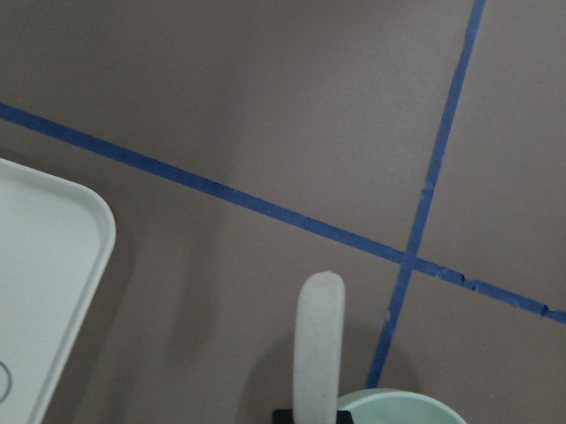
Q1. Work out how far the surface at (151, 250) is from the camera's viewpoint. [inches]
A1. It's 10.9 inches away.

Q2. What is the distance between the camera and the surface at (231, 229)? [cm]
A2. Somewhere near 28.8 centimeters.

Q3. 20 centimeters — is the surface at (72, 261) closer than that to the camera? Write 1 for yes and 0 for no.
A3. 0

